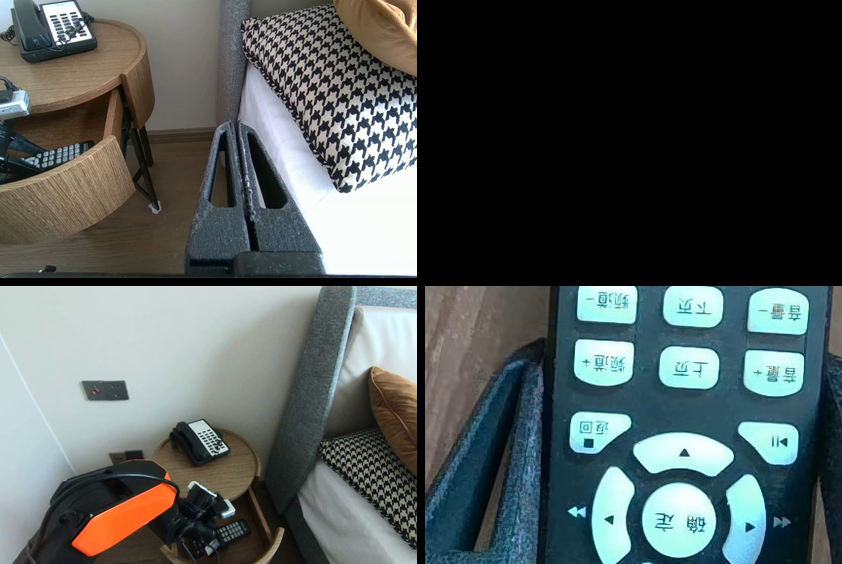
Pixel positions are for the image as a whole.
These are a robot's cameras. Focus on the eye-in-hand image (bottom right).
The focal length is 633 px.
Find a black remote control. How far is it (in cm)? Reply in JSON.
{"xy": [690, 318], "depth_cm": 9.2}
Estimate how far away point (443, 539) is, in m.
0.07
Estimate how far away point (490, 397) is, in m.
0.09
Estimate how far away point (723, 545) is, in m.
0.09
